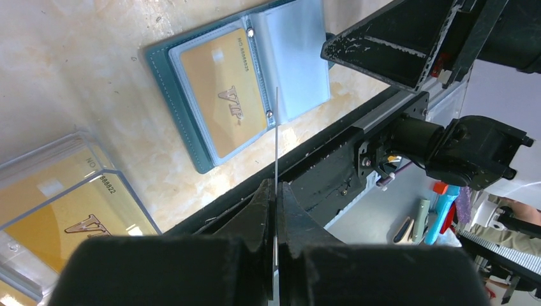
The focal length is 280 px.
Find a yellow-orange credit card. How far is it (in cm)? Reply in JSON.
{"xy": [217, 62], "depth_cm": 20.2}
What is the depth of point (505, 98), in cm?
57.0
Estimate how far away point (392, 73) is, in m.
0.195
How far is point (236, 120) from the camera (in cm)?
23.4
